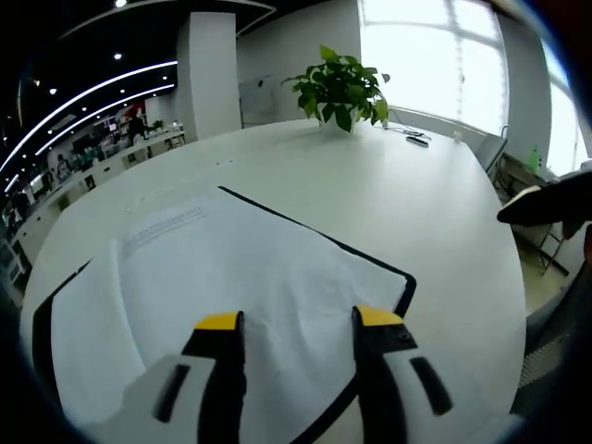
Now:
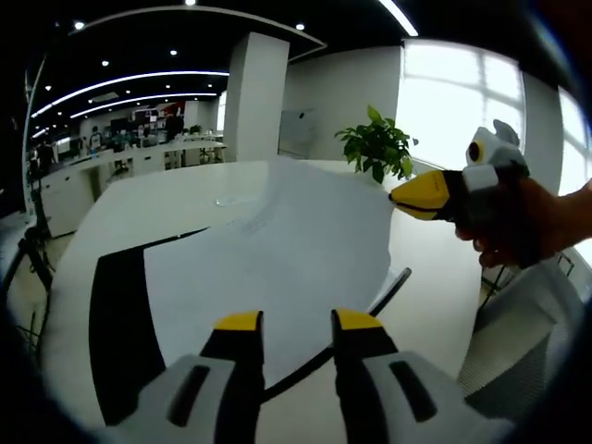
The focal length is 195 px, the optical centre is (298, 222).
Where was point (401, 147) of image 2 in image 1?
[369, 85]
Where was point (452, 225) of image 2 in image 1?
[454, 173]
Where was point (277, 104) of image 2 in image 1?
[232, 78]
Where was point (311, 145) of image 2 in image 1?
[275, 112]
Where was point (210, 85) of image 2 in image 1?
[165, 77]
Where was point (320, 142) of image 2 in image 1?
[284, 107]
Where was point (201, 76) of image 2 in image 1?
[153, 71]
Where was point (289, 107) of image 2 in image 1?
[246, 79]
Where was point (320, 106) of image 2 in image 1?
[279, 71]
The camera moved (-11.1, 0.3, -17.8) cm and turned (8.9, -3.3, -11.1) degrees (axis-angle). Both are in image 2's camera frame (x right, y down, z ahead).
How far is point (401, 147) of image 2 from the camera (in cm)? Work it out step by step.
In image 1: (369, 85)
Lens distortion: too large to triangulate
Estimated depth ~ 79.7 cm
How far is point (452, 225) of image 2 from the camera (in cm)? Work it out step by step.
In image 1: (454, 173)
Lens distortion: too large to triangulate
Estimated depth ~ 55.4 cm
